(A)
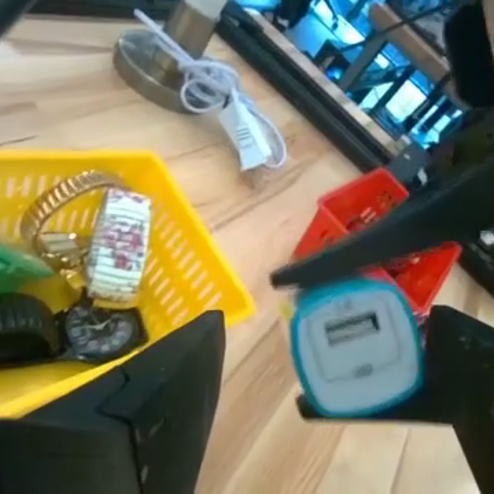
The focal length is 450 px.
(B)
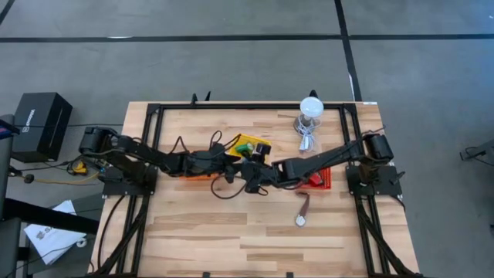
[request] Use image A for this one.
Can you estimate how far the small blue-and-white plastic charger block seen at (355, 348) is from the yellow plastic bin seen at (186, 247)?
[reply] 5.9 in
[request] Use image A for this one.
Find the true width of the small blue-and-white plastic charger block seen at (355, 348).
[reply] 1.3 in
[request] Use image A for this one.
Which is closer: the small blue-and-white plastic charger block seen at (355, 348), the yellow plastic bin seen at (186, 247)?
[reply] The small blue-and-white plastic charger block
